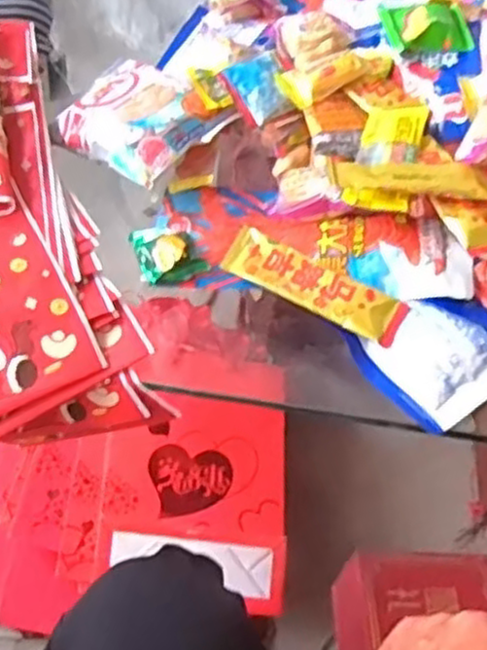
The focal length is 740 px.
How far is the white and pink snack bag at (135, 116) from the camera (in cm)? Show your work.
Endpoints: (57, 130), (234, 114)
Physical size ≈ 12.6 cm
Size in the image = √((234 − 57)² + (130 − 114)²) = 178 px
Distance = focal length × physical size ÷ size in the image = 740 × 12.6 ÷ 178 = 52.4 cm
